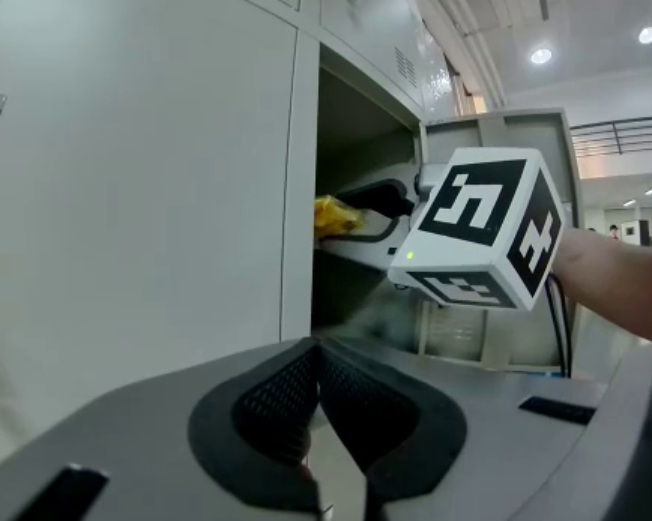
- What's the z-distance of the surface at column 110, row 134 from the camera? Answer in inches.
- That's 3.4 in.
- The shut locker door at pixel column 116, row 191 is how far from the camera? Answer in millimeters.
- That's 95 mm.
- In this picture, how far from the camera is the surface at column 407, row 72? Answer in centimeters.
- 31.3 cm from the camera.
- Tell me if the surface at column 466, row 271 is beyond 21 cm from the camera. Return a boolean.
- False
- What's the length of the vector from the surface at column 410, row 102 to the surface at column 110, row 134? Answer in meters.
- I get 0.402 m.
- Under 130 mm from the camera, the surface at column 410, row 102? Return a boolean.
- False
